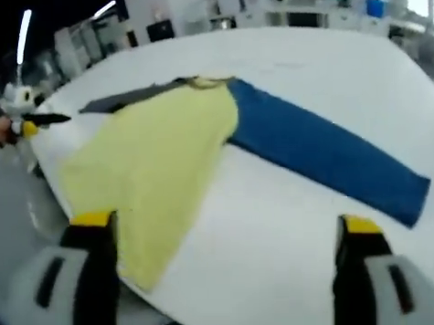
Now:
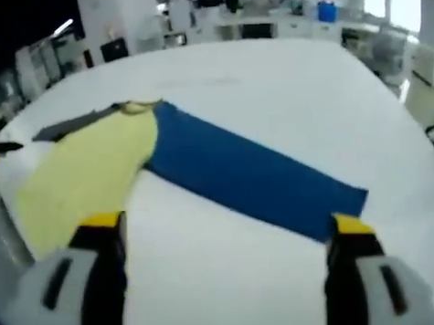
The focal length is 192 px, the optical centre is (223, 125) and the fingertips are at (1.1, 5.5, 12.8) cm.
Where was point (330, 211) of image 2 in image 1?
[400, 197]
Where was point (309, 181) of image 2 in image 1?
[385, 166]
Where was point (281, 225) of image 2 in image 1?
[368, 204]
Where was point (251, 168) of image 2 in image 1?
[339, 149]
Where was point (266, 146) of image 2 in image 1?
[349, 130]
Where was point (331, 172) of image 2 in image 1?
[401, 159]
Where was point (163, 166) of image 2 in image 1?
[250, 141]
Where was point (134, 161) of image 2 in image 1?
[213, 135]
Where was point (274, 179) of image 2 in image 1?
[359, 161]
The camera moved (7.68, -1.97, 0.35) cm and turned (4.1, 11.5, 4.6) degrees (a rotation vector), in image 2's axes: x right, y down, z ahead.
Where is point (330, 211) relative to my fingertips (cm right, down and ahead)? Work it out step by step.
In image 1: (400, 197)
Lens distortion: too large to triangulate
Depth ≈ 18.0 cm
Right of the camera ≈ 12.2 cm
Down from the camera ≈ 9.9 cm
From the fingertips = (right, down, depth) − fingertips = (12.2, 9.9, 18.0) − (1.1, 5.5, 12.8) = (11.1, 4.4, 5.2) cm
Between the fingers? no
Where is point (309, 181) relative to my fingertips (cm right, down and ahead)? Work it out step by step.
In image 1: (385, 166)
Lens distortion: too large to triangulate
Depth ≈ 22.2 cm
Right of the camera ≈ 11.0 cm
Down from the camera ≈ 7.2 cm
From the fingertips = (right, down, depth) − fingertips = (11.0, 7.2, 22.2) − (1.1, 5.5, 12.8) = (9.9, 1.7, 9.4) cm
Between the fingers? no
